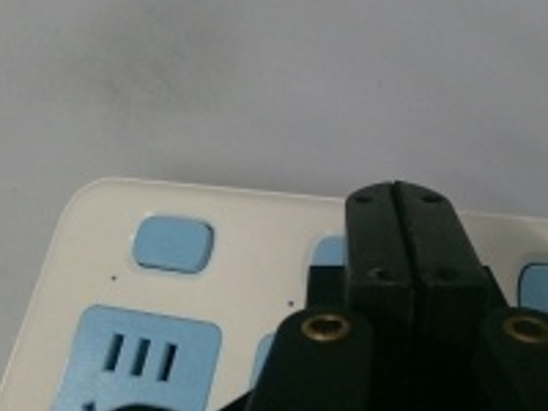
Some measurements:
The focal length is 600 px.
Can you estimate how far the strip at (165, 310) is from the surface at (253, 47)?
9.3 cm.
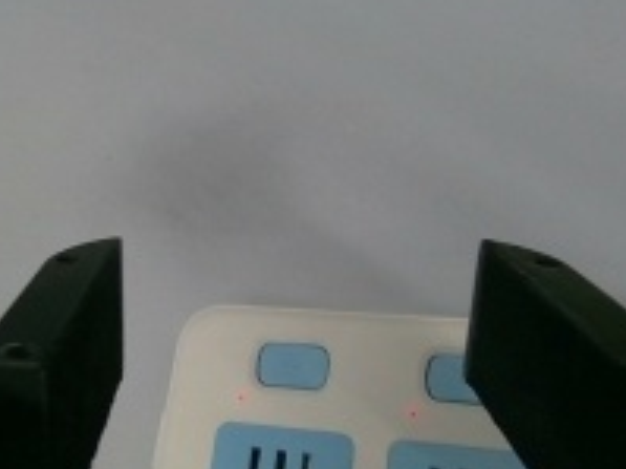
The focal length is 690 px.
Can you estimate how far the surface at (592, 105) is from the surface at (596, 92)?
0.5 cm.
